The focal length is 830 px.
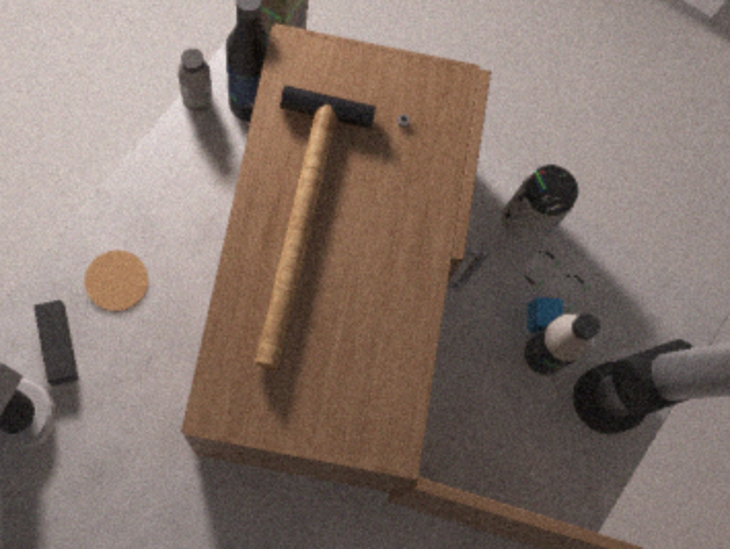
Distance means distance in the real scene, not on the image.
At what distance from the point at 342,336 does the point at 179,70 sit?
463mm

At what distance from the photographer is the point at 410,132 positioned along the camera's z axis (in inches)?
39.86

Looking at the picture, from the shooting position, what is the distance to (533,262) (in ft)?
3.925

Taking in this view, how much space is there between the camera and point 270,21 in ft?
3.825

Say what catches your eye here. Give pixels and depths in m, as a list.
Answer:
- block (56, 342): 1.043 m
- card (554, 278): 1.192 m
- coaster (116, 280): 1.105 m
- jar (539, 204): 1.099 m

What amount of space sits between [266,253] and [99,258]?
0.990 ft

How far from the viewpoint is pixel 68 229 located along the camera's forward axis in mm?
1124

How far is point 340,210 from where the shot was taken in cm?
96.8

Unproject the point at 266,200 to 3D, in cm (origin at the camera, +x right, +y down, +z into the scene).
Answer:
(-11.4, -8.4, 96.1)

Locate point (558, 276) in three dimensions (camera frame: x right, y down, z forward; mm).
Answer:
(270, 4, 1194)

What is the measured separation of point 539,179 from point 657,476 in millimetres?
1208

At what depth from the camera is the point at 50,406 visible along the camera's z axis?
1.013 m

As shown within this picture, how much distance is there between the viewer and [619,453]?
112.3cm

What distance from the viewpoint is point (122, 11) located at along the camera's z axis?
7.402ft

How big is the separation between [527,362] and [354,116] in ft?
1.332
